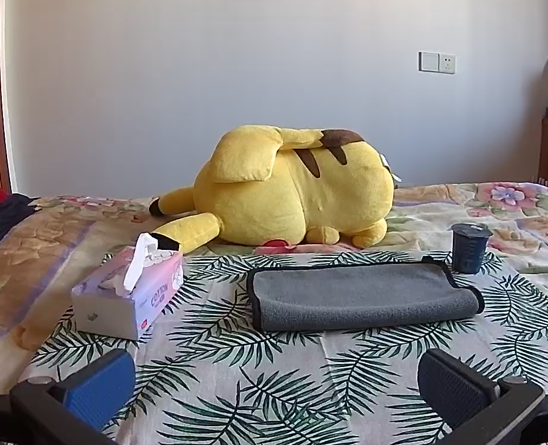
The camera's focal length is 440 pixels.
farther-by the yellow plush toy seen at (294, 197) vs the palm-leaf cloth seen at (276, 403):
42.1 centimeters.
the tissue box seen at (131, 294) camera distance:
44.6 centimeters.
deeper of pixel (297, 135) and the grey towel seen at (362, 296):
Pixel (297, 135).
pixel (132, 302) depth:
44.0 centimeters.
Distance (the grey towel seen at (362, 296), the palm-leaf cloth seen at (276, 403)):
21.7 centimeters.
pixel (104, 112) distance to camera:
168.5 centimeters.
